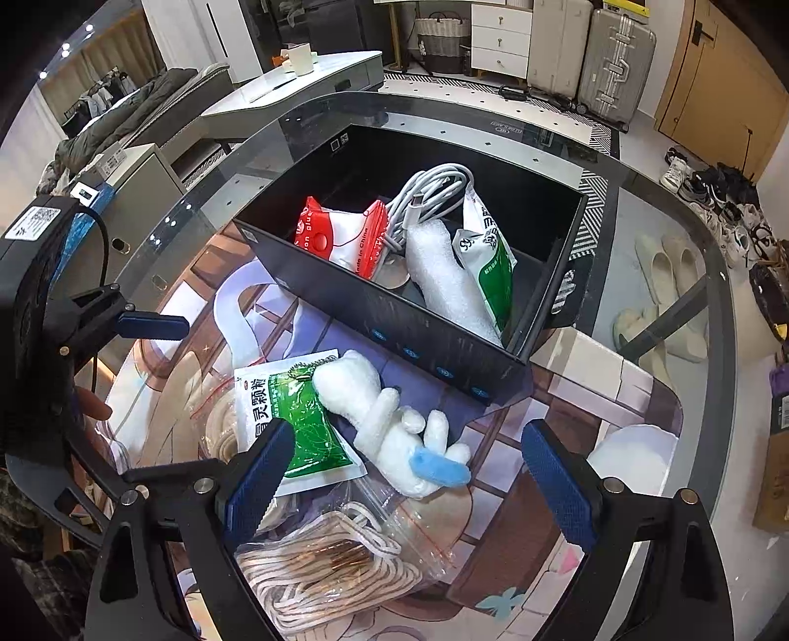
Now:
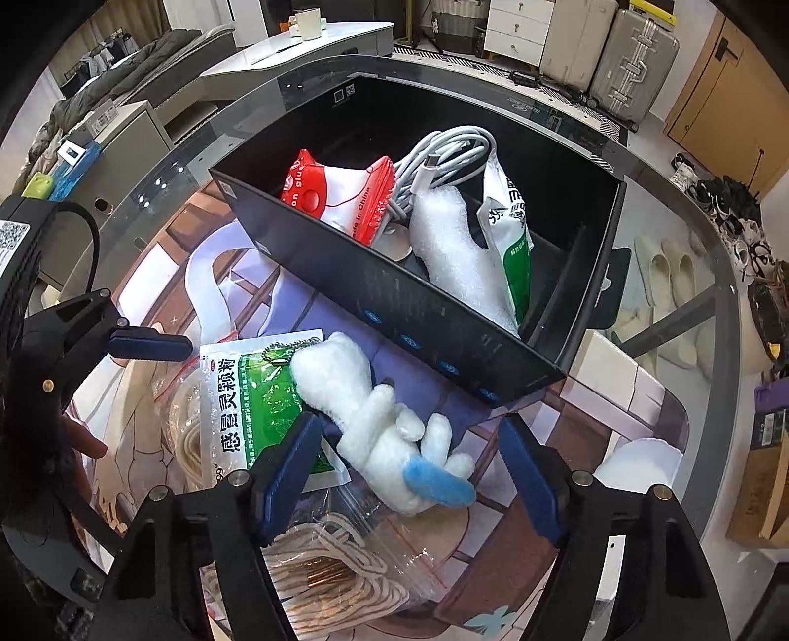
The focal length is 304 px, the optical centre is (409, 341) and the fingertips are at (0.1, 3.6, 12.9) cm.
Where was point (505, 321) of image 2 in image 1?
[487, 329]
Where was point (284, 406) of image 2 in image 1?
[309, 413]
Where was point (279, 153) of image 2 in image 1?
[288, 199]
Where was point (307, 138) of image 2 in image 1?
[311, 184]
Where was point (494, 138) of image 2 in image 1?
[471, 172]
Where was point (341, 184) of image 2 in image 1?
[344, 226]
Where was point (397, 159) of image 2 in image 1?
[389, 199]
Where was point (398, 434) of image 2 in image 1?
[403, 428]
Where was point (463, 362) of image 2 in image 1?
[455, 367]
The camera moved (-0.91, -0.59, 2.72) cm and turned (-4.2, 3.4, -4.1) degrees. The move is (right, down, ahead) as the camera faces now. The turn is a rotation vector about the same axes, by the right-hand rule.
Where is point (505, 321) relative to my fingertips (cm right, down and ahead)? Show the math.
Match in image 1: (487, 329)
Lens distortion: small
Corrected for the turn = (487, 329) rotated by (4.2, -3.4, 4.1) degrees = (470, 312)
Shift in x = 470 - 505 = -35 px
Pixels from centre = 470 - 409 = 61 px
Depth = (focal length * move right - pixels from centre * move ahead) / shift = (304 * (-0.91) - 61 * 2.72) / (-35) = (-276.64 - 165.92) / (-35) = -442.56 / (-35) = 12.6 cm
Right of the camera ≈ 4.2 cm
Down from the camera ≈ -0.9 cm
From the fingertips = (right, down, depth) - fingertips = (4.2, -0.9, 12.6) - (0.1, 3.6, 12.9) = (4.1, -4.5, -0.3) cm
Would the fingertips close on that exact spot? no
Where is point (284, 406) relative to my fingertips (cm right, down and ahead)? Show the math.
Match in image 1: (309, 413)
Lens distortion: small
Corrected for the turn = (309, 413) rotated by (4.2, -3.4, 4.1) degrees = (286, 383)
Shift in y = 383 - 406 = -23 px
Pixels from centre = 383 - 341 = 42 px
Depth = (focal length * move down - pixels from centre * move ahead) / shift = (304 * (-0.59) - 42 * 2.72) / (-23) = (-179.36 - 114.24) / (-23) = -293.6 / (-23) = 12.8 cm
Right of the camera ≈ -5.7 cm
Down from the camera ≈ 2.9 cm
From the fingertips = (right, down, depth) - fingertips = (-5.7, 2.9, 12.8) - (0.1, 3.6, 12.9) = (-5.8, -0.7, -0.1) cm
Would the fingertips close on that exact spot? no
